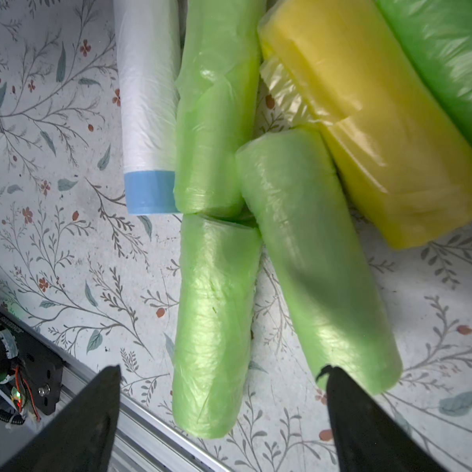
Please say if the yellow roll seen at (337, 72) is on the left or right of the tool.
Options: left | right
right
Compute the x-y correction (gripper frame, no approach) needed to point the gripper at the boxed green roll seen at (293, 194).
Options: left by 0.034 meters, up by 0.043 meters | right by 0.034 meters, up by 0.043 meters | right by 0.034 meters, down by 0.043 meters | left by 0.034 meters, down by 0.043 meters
right by 0.034 meters, up by 0.043 meters
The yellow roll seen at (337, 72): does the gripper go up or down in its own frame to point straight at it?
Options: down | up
up
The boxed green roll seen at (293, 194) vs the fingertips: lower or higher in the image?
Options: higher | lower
higher
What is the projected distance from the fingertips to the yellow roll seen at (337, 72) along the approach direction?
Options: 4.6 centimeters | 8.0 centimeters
8.0 centimeters
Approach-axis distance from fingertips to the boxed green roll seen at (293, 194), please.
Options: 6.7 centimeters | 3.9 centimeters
6.7 centimeters
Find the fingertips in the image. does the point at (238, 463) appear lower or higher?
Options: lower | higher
lower
